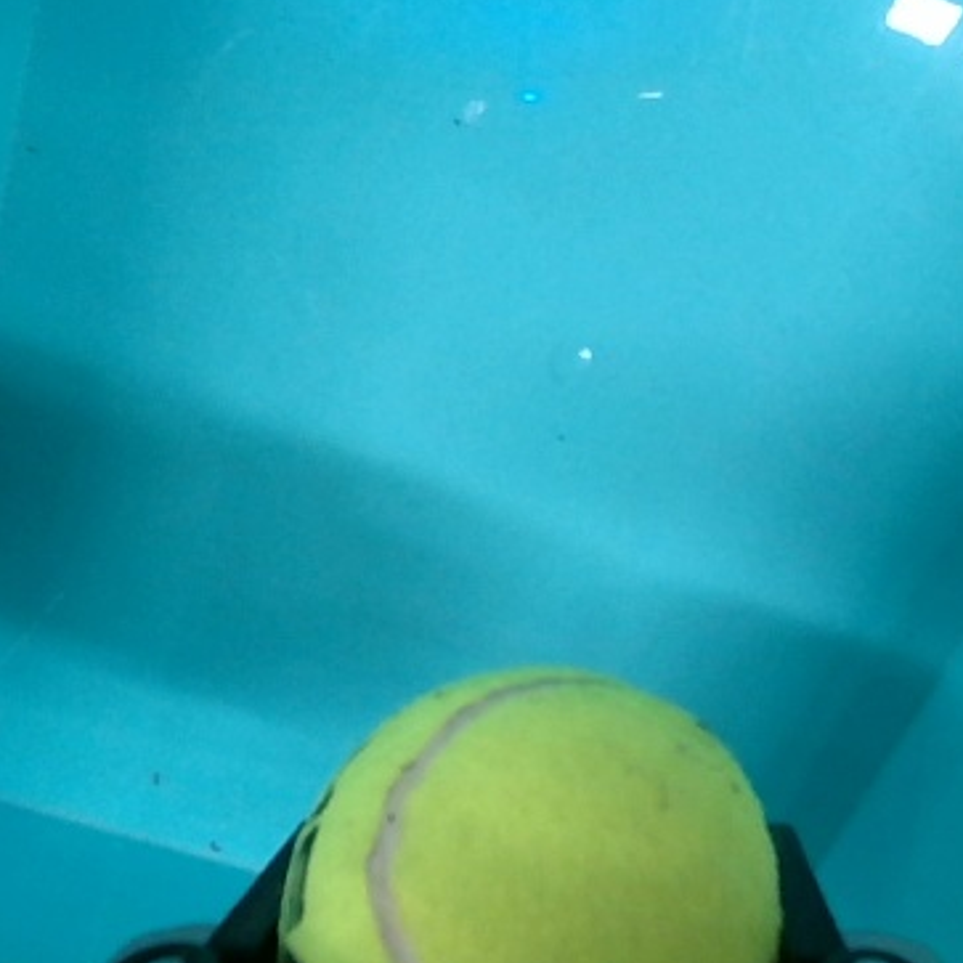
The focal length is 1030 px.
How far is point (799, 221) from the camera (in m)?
0.198
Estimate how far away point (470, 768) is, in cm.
13.3
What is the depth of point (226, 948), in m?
0.120
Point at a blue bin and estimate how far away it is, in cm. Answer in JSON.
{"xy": [860, 306], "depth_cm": 20.5}
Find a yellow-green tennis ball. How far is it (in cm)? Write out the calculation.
Location: (529, 916)
Edges: (285, 899), (778, 899)
Size in the image = 778 - 285 = 493 px
Real size: about 6.2 cm
Depth = focal length * real size / size in the image = 1030 * 6.2 / 493 = 13.0 cm
